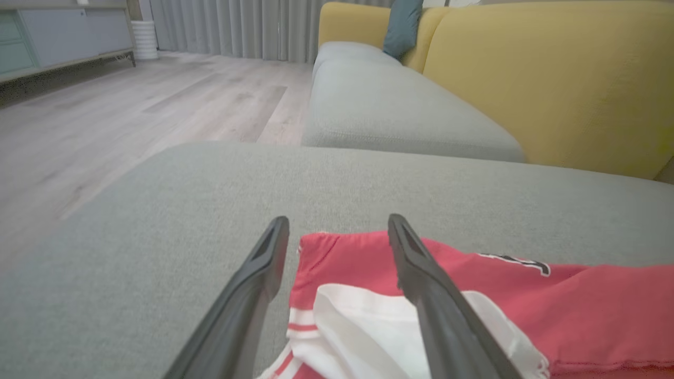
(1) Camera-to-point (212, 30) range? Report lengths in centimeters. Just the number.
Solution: 315.2
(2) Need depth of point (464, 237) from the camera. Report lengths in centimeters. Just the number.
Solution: 25.4
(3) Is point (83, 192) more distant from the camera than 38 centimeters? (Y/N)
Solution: Y
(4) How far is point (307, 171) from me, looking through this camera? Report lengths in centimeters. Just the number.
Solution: 34.2
